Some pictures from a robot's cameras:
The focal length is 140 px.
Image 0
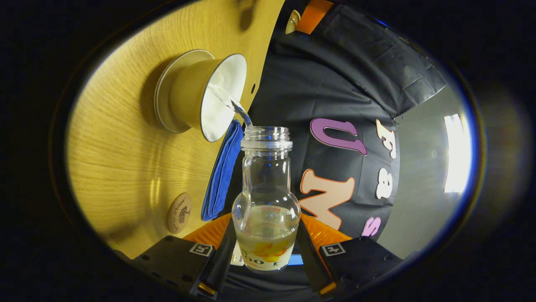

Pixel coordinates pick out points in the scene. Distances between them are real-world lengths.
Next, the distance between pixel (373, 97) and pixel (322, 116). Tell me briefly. They're about 53 cm apart.
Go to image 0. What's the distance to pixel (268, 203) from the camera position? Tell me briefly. 9 cm, roughly.
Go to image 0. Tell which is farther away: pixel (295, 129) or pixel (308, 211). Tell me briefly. Pixel (295, 129), it's more distant.
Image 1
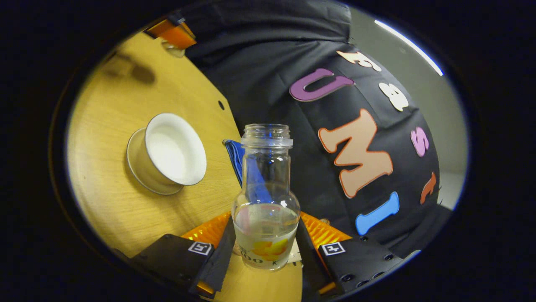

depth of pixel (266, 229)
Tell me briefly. 9 cm or so.
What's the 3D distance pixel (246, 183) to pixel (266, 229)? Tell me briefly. Somewhere around 4 cm.
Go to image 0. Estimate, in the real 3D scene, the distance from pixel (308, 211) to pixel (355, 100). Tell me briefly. Just about 84 cm.
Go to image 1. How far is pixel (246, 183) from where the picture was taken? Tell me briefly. Somewhere near 10 cm.
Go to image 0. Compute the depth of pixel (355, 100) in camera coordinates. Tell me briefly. It's roughly 70 cm from the lens.
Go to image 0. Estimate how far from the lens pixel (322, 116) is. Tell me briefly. It's about 69 cm away.
